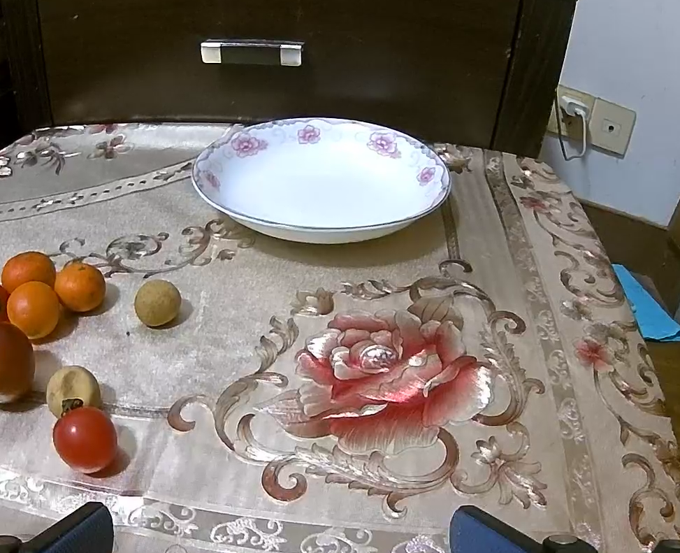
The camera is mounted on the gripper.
* **the point at x=595, y=527 depth (from camera):** 0.19 m
* **farther from viewpoint the point at x=349, y=451 vs the point at x=173, y=275:** the point at x=173, y=275
* **the point at x=664, y=365/the point at x=482, y=133 closer to camera:** the point at x=482, y=133
* **depth reading for the point at x=28, y=499:** 0.18 m
* **est. distance the point at x=570, y=61 to the point at x=173, y=275:** 0.76 m
* **viewer distance to the point at x=570, y=61:** 0.76 m
